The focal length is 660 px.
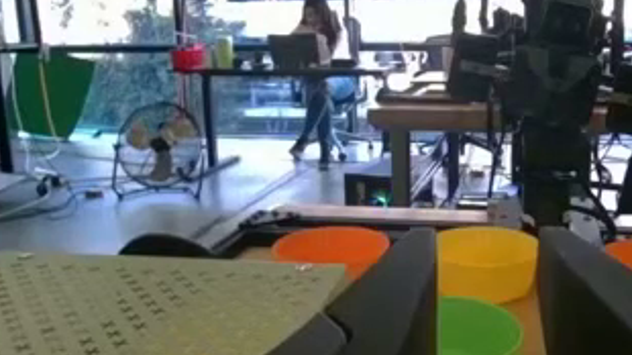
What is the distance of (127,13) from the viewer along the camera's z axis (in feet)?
15.588

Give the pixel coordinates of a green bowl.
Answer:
(469, 351)

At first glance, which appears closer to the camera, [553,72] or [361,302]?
[361,302]

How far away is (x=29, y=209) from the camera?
4018 mm

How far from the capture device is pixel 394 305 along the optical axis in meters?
0.077

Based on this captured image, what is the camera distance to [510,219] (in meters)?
0.758

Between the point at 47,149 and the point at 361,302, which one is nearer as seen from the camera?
the point at 361,302

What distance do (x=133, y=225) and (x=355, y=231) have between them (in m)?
3.042

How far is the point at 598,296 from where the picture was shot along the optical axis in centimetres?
7.5

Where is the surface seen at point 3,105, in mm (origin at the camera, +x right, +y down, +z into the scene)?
(-1823, -438, 4257)

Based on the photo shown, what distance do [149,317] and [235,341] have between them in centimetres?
5.2

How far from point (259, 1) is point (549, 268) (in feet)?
15.070

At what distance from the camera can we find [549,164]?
709 millimetres

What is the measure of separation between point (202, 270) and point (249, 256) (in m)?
0.430

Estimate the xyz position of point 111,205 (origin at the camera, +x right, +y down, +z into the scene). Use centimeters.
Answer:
(-114.2, 15.1, 403.5)

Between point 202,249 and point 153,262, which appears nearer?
point 153,262

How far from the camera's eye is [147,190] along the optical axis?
168.57 inches

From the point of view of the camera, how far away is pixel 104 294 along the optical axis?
35.2 cm
